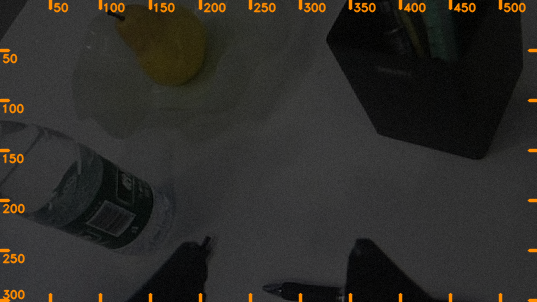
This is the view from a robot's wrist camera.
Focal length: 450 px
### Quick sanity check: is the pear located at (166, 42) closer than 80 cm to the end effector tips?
Yes

